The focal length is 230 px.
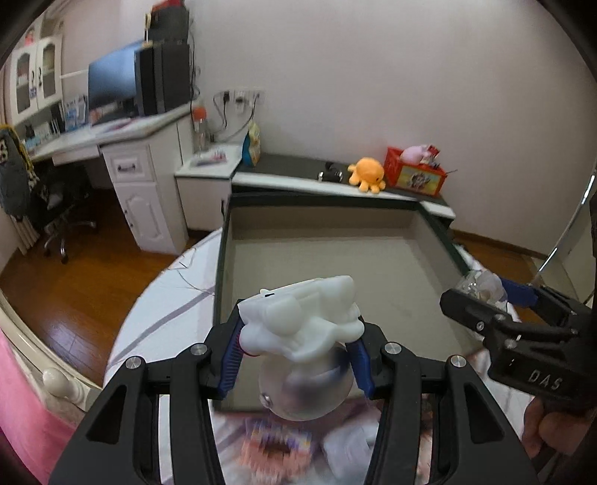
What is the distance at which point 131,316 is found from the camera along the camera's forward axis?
0.200 meters

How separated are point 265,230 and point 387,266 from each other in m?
0.169

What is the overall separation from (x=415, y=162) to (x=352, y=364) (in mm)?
1264

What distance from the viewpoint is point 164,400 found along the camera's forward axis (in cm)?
14.4

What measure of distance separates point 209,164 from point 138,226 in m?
0.513

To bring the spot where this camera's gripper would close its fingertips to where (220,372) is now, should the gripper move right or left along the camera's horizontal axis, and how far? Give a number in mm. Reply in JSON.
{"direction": "left", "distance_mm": 25}

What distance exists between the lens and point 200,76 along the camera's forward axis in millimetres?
960

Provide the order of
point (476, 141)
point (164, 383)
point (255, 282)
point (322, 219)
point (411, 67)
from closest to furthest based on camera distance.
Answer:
point (164, 383)
point (255, 282)
point (322, 219)
point (411, 67)
point (476, 141)

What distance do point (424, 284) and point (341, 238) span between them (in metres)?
0.132

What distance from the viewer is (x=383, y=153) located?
1.224 metres

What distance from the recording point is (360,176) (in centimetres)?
104.8

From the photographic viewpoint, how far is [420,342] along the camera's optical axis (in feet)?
0.677

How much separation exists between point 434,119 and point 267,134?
1.005 metres

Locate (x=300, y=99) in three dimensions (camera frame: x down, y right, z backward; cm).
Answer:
(-78.7, 4.0, -105.8)

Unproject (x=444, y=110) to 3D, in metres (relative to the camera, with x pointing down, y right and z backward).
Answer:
(-0.797, 0.895, -0.959)

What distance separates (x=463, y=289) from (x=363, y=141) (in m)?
1.272

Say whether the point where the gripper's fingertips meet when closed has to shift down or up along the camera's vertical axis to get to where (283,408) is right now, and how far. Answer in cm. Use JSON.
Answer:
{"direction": "down", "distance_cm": 3.8}

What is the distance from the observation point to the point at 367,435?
141 mm

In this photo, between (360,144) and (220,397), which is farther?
(360,144)

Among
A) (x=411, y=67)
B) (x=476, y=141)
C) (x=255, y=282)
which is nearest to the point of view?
(x=255, y=282)

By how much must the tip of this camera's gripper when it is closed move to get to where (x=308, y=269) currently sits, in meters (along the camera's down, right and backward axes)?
(-0.006, 0.018, -0.140)

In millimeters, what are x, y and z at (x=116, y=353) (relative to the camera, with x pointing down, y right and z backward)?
(112, -183, -166)

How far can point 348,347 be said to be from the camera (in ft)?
0.299

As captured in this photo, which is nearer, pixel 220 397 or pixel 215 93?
pixel 220 397

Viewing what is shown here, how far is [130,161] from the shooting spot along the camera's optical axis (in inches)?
30.25

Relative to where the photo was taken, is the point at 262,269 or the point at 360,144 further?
the point at 360,144

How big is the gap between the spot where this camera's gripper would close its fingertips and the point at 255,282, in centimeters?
12.8
